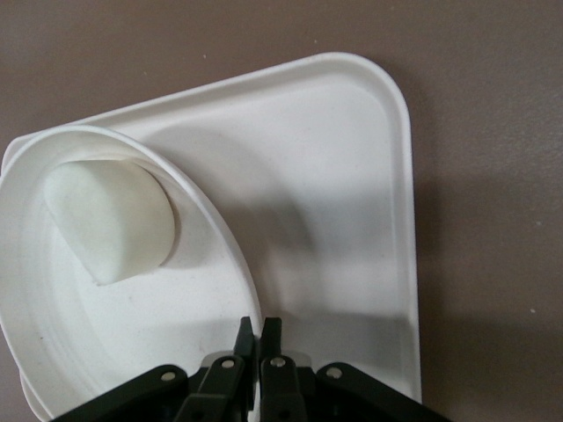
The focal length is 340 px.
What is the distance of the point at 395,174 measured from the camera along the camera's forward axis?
0.428 ft

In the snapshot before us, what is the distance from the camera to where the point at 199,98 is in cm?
16.6

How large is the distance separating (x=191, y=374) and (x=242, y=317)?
0.064 m

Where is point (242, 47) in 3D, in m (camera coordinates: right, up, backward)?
(-0.020, 0.078, -0.161)

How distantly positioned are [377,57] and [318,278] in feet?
0.308

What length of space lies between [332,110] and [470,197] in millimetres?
62

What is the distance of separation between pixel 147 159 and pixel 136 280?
0.073 meters

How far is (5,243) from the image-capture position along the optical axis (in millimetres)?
198

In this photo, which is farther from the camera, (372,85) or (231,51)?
(231,51)

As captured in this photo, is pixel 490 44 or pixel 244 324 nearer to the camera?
pixel 490 44

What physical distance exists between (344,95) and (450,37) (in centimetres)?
4.2

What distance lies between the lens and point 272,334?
0.141 meters

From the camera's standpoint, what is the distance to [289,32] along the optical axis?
0.490 feet

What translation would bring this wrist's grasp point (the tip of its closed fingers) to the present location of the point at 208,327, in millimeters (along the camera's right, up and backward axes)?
(-28, -1, -14)

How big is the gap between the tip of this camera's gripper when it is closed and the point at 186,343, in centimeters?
5.0

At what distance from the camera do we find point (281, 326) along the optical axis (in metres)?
0.161

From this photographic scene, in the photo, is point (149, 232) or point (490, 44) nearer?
point (490, 44)

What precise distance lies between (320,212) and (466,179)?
0.057 meters

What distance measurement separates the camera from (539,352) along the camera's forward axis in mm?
117

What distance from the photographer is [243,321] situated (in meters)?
0.154

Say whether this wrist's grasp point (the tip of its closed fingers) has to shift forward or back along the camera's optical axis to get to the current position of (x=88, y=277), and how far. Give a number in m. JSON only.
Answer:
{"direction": "forward", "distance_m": 0.045}

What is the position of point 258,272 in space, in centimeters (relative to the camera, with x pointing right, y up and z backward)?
(-1.2, -2.9, -16.2)

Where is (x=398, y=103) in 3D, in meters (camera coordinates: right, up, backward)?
(0.042, 0.040, -0.124)

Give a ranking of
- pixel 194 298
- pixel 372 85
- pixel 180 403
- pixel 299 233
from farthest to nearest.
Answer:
1. pixel 194 298
2. pixel 299 233
3. pixel 372 85
4. pixel 180 403

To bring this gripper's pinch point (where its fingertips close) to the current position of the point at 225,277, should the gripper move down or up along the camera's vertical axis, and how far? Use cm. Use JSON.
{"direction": "up", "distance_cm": 2.8}

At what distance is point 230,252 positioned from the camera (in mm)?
145

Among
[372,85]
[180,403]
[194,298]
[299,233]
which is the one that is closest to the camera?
[180,403]
